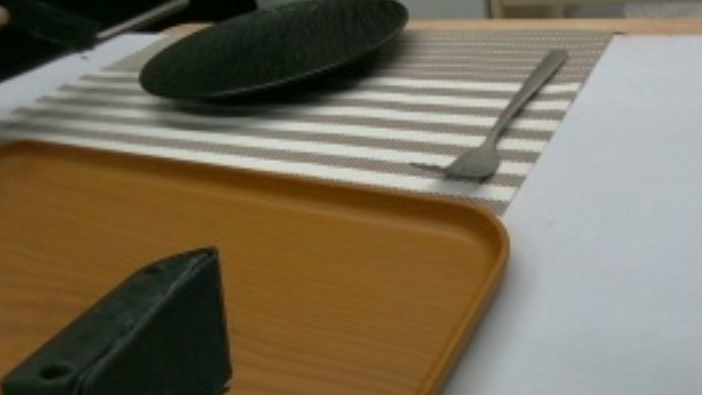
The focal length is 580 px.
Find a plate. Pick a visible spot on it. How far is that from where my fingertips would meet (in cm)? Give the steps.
Where the fingertips would meet: at (471, 265), depth ≈ 11.2 cm
Plate: at (268, 52), depth ≈ 47.2 cm
Ahead = object depth − fingertip depth = 47.2 − 11.2 = 36.0 cm
Right of the fingertips ≈ -13.7 cm
Down from the fingertips ≈ -15.2 cm
Total distance = √(ahead² + right² + down²) = √(36.0² + (-13.7)² + (-15.2)²) = 41.4 cm
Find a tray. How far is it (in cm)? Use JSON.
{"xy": [361, 265], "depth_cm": 23.5}
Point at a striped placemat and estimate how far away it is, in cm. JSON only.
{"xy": [404, 108], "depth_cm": 35.6}
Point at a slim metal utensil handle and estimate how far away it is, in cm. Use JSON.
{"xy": [553, 60], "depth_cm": 37.7}
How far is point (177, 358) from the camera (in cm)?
7.7
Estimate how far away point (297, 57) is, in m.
0.449
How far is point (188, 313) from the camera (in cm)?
7.9
